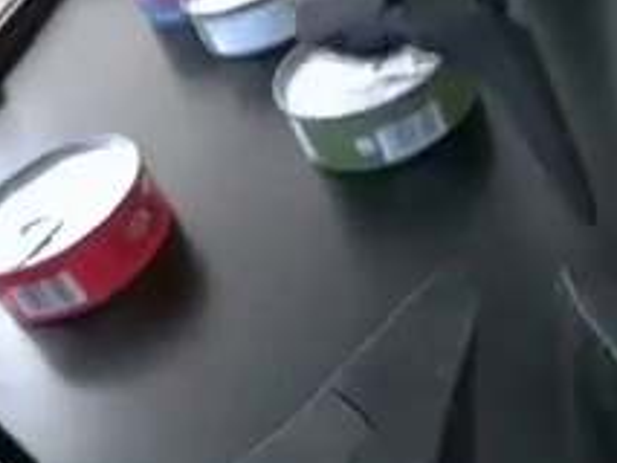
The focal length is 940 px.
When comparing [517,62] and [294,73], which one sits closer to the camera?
[517,62]

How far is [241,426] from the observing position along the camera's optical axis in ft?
1.070

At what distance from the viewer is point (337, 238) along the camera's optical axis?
0.377m

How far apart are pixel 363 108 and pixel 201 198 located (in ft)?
0.327

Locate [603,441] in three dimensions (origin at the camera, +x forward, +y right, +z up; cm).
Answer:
(8.5, 2.7, -1.9)

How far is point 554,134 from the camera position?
27.2 cm

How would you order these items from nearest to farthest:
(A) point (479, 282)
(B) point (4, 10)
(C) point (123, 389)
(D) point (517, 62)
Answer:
(D) point (517, 62)
(A) point (479, 282)
(C) point (123, 389)
(B) point (4, 10)

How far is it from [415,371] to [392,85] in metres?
0.312

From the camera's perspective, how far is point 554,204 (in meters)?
0.339

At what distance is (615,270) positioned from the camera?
11.94 inches

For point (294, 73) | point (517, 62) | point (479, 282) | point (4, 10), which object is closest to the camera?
point (517, 62)

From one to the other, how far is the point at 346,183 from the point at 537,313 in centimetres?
12.2

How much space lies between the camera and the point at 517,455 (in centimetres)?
27.1

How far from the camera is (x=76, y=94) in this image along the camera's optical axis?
577 millimetres

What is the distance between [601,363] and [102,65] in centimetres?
54.0

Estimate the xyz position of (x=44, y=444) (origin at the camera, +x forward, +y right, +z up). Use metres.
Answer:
(0.362, -0.093, -0.076)

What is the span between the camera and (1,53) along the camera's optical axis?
2.152 ft

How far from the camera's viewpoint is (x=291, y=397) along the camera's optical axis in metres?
0.326

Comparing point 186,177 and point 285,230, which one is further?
point 186,177

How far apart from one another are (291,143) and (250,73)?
0.263ft

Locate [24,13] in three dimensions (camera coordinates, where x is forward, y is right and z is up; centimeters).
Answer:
(68.5, -19.8, 15.6)

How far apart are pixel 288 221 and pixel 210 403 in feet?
0.297

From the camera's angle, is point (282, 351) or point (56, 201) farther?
point (56, 201)
